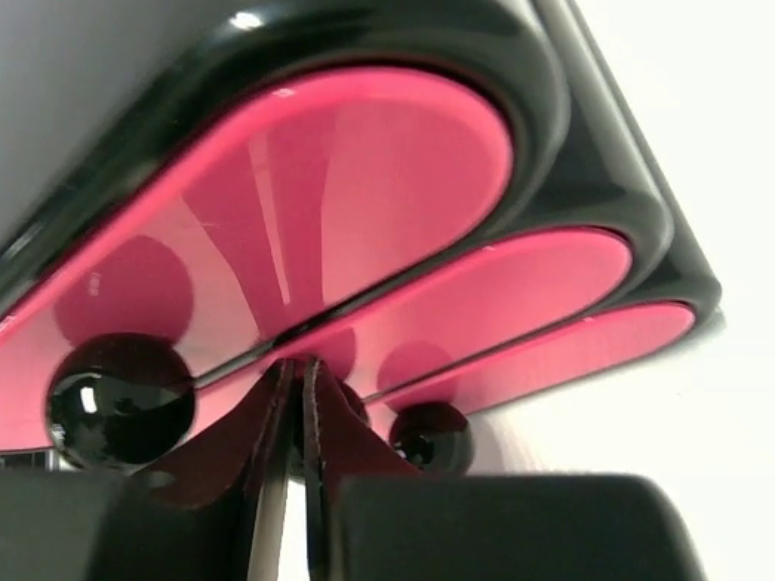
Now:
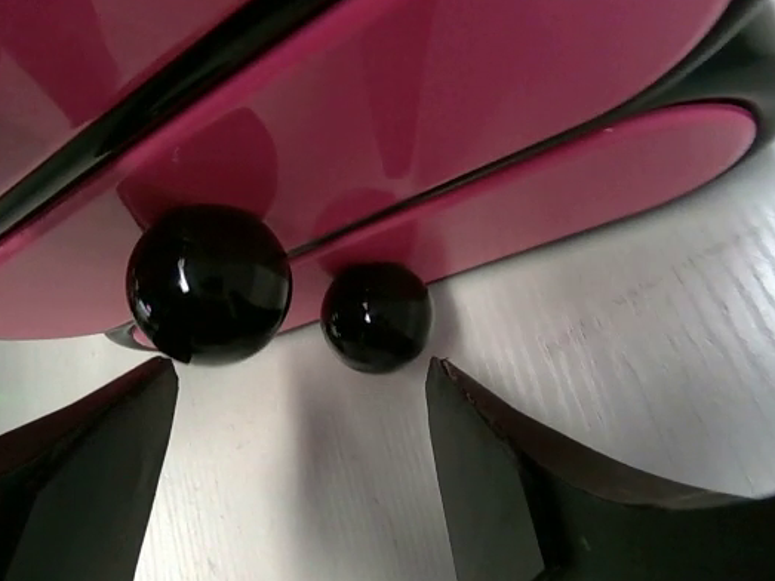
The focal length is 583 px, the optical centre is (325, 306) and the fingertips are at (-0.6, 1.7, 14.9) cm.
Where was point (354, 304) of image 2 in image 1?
[416, 435]
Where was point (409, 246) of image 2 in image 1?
[454, 391]
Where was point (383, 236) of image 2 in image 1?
[434, 386]
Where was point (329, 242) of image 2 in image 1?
[394, 391]
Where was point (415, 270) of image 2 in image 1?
[457, 406]
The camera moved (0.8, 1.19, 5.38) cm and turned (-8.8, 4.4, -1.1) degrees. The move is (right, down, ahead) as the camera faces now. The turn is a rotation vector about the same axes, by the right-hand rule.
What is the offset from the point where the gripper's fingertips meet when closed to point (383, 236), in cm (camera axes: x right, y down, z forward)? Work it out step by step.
Match in image 1: (434, 386)
Lens distortion: small
With the camera's turn undone = (434, 386) rotated by (8.8, -4.4, 1.1) degrees = (387, 297)
Disparity in y = 297 − 236 = 61 px
Pixels from centre = 297 − 306 = -9 px
Depth = (focal length × move down − pixels from centre × move ahead) / disparity = (583 × 1.19 − (-9) × 5.38) / 61 = (693.77 − (-48.42)) / 61 = 742.19 / 61 = 12.2 cm
Right of the camera = (x − centre x) × depth / focal length = (383 − 325) × 12.2 / 583 = 1.2 cm
Down from the camera = (y − centre y) × depth / focal length = (236 − 306) × 12.2 / 583 = -1.5 cm
Offset = (right, down, depth) − fingertips = (1.2, -1.5, 12.2) − (-0.6, 1.7, 14.9) = (1.8, -3.2, -2.7) cm
Would the fingertips close on that exact spot? no
